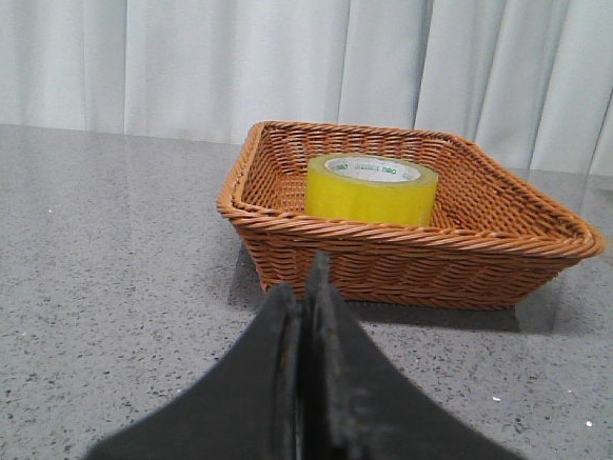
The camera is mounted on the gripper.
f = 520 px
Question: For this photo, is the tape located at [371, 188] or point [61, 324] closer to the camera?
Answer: point [61, 324]

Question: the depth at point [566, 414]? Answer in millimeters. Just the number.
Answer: 265

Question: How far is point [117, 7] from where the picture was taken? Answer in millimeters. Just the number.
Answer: 700

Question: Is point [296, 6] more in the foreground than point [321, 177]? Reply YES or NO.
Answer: NO

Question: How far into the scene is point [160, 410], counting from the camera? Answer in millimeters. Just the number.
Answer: 69

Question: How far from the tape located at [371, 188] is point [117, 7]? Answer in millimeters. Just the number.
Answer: 515

